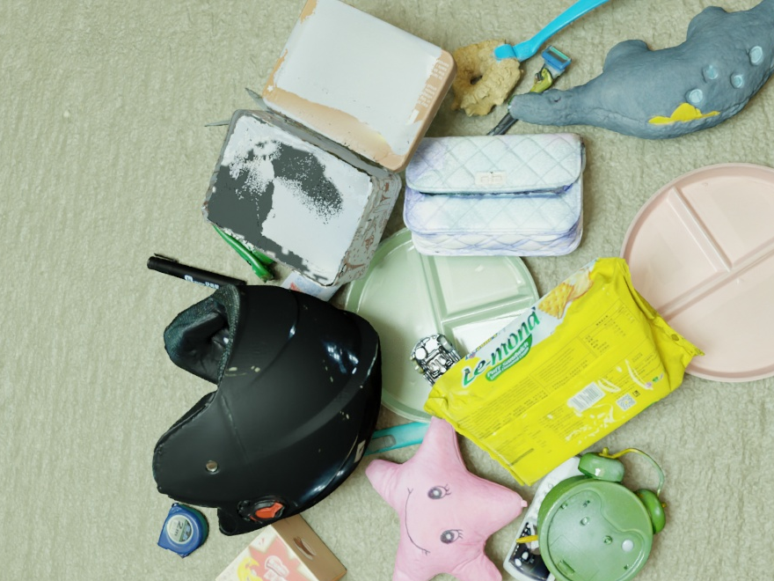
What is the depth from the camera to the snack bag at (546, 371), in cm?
81.0
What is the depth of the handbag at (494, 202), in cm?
87.1
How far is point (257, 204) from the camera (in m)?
0.912
